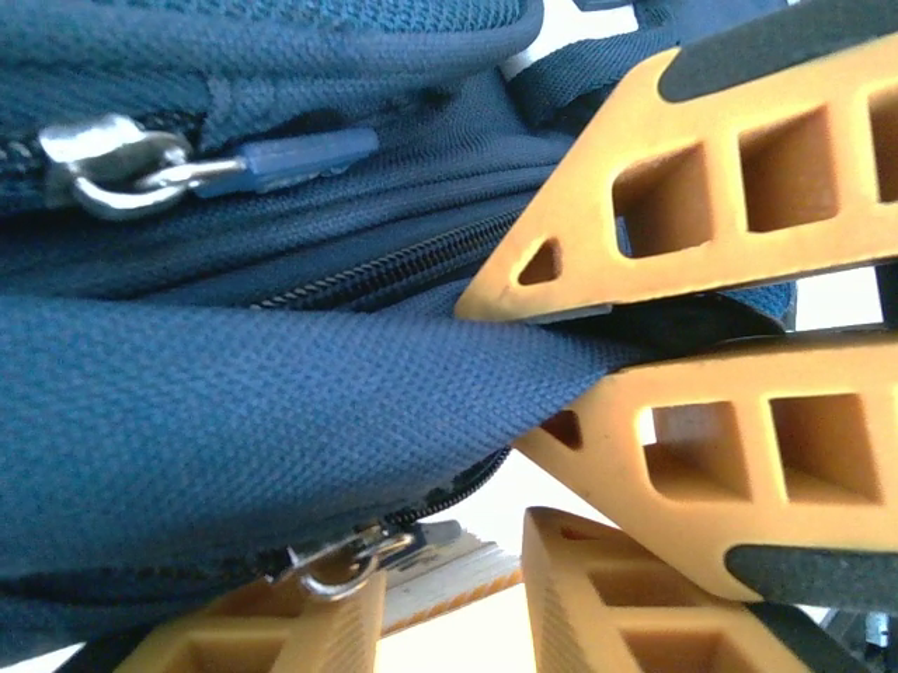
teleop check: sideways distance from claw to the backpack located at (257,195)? left: 0.03 m
